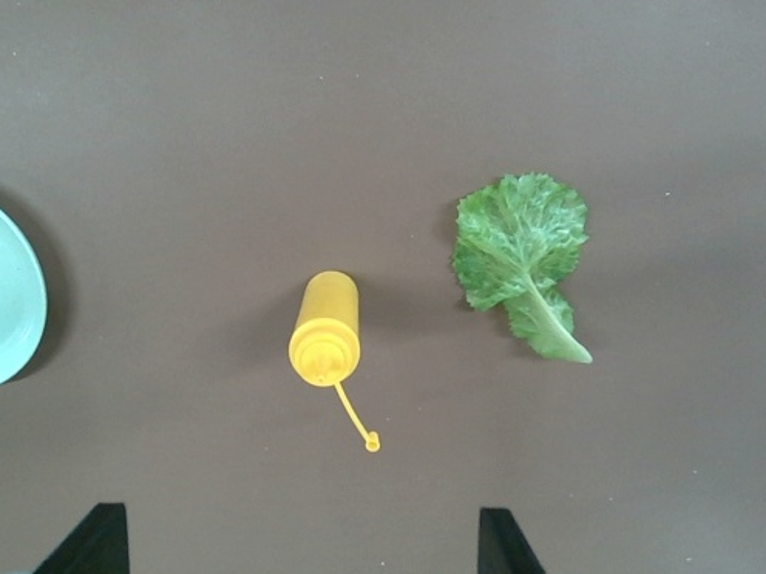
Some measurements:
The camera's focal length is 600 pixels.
Told to pick the object farther left in the photo, which should the robot choose: the yellow squeeze bottle seen at (325, 329) or the green lettuce leaf? -> the yellow squeeze bottle
Sweeping a sheet leftward across the whole view, which ends up covered first: the yellow squeeze bottle seen at (325, 329) or the green lettuce leaf? -> the green lettuce leaf
